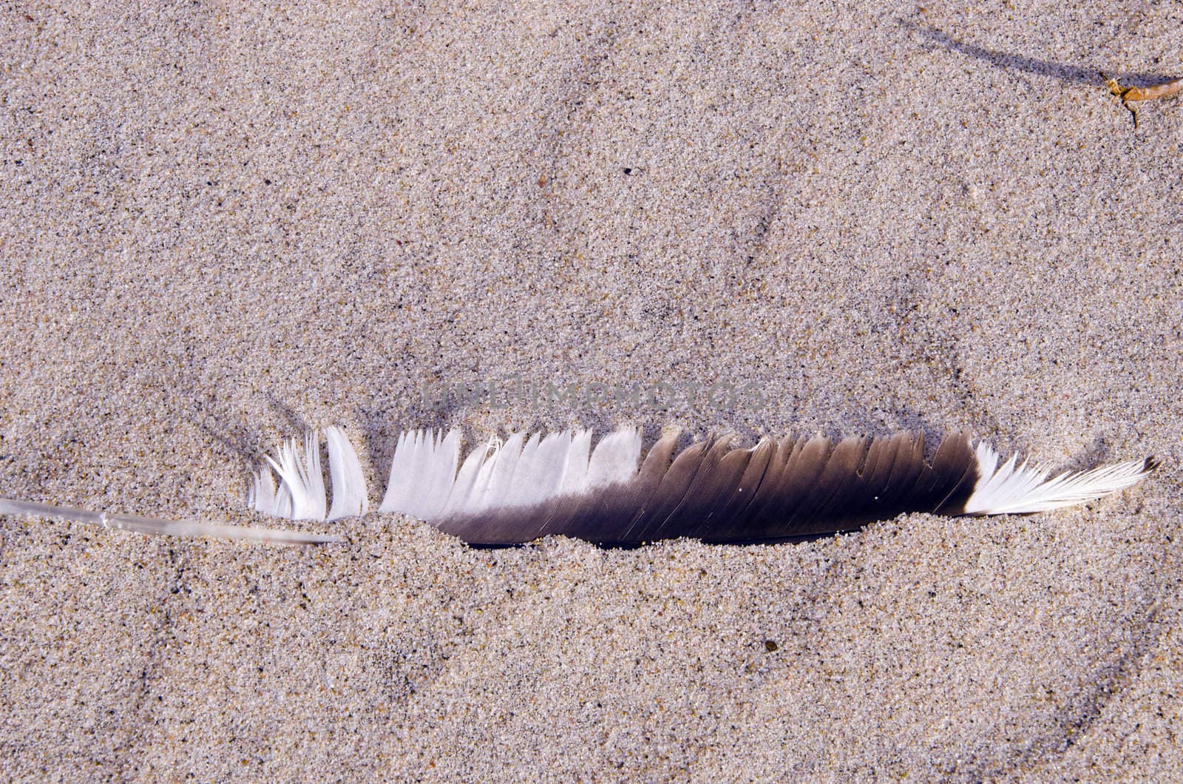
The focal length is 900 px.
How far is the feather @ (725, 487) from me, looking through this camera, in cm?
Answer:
22.4 cm
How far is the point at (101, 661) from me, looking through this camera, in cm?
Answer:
22.0 cm
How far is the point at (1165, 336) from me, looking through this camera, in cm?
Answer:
24.0 cm
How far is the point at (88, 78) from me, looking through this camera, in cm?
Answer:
25.1 cm
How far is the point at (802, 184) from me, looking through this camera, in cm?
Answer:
24.7 cm
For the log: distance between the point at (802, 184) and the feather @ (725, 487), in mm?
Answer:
88 mm
